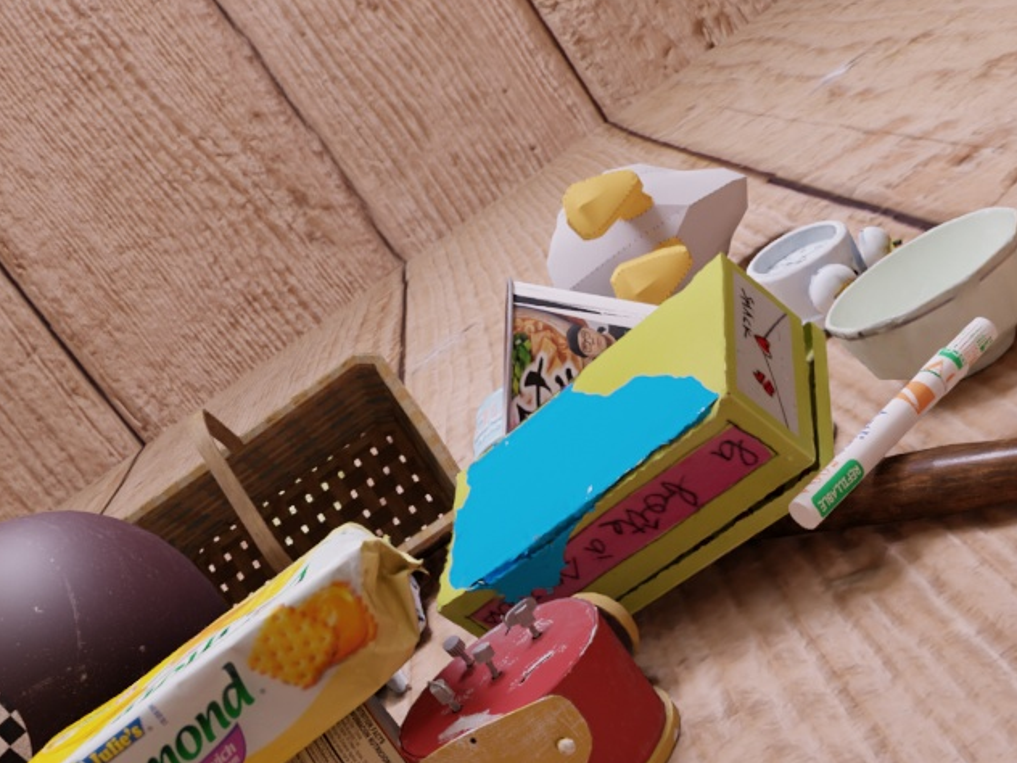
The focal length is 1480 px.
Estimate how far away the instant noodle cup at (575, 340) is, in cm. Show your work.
Edges: (505, 306), (656, 306)
Physical size ≈ 10.1 cm
Size in pixels = 656 − 505 = 151 px
Distance = focal length × physical size ÷ size in pixels = 1480 × 10.1 ÷ 151 = 99.0 cm
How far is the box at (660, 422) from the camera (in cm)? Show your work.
Edges: (463, 626), (817, 329)
Physical size ≈ 24.4 cm
Size in pixels = √((817 − 463)² + (626 − 329)²) = 462 px
Distance = focal length × physical size ÷ size in pixels = 1480 × 24.4 ÷ 462 = 78.2 cm
